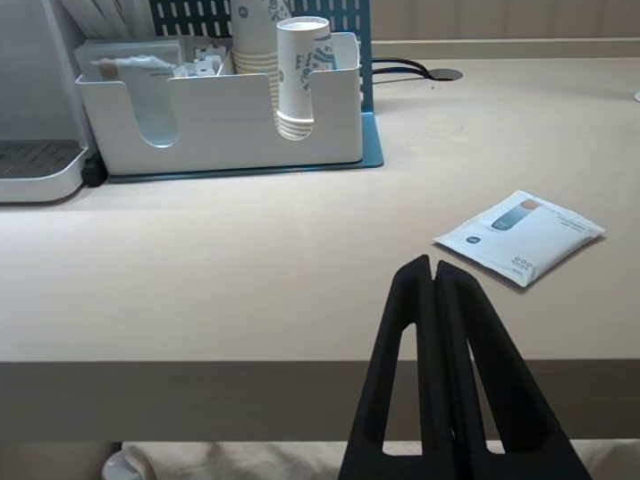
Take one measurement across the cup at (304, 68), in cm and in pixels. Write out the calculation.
True size: about 5.6 cm
Edge pixels: (278, 69), (334, 67)
Apparent size = sqrt((334 - 278)^2 + (69 - 67)^2) = 56 px
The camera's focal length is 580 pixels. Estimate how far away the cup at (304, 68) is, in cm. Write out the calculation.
Distance from the camera = focal length * true size / apparent size = 580 * 5.6 / 56 = 58.0 cm
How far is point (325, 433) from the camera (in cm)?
45.2
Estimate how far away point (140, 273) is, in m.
0.489
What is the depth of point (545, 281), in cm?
47.2
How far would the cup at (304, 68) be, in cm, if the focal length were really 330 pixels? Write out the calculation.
Distance from the camera = focal length * true size / apparent size = 330 * 5.6 / 56 = 33.0 cm
